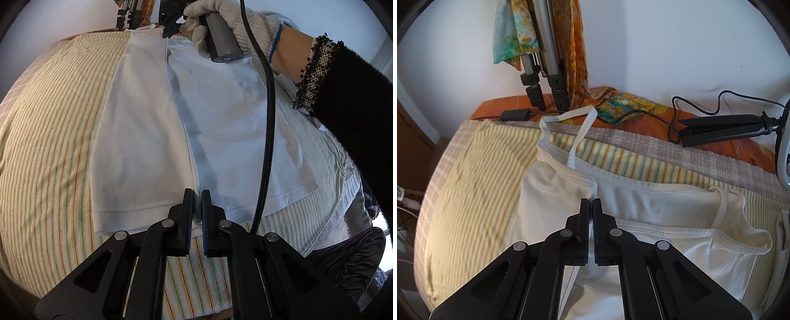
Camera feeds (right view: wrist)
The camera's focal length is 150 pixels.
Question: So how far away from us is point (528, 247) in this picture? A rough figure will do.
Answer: In camera coordinates, point (528, 247) has a depth of 0.07 meters.

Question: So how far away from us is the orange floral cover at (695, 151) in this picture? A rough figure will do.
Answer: In camera coordinates, the orange floral cover at (695, 151) has a depth of 0.17 meters.

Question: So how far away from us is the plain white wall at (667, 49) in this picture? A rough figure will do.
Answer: In camera coordinates, the plain white wall at (667, 49) has a depth of 0.14 meters.

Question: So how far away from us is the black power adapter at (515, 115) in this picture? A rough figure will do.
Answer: In camera coordinates, the black power adapter at (515, 115) has a depth of 0.23 meters.

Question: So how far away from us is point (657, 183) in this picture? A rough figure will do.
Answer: In camera coordinates, point (657, 183) has a depth of 0.15 meters.

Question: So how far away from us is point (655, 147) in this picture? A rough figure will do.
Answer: In camera coordinates, point (655, 147) has a depth of 0.17 meters.

